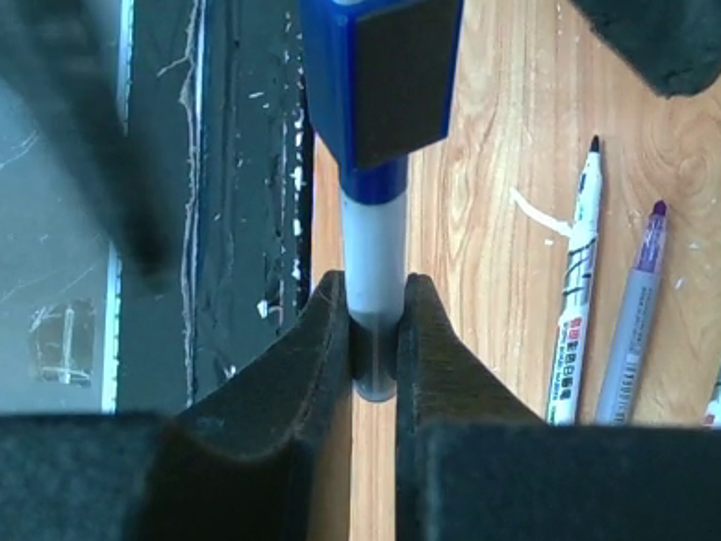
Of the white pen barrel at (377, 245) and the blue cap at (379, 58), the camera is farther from the white pen barrel.
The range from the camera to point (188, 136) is 376 millimeters.
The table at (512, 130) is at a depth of 283 millimeters.
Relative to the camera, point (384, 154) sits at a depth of 77 millimeters.
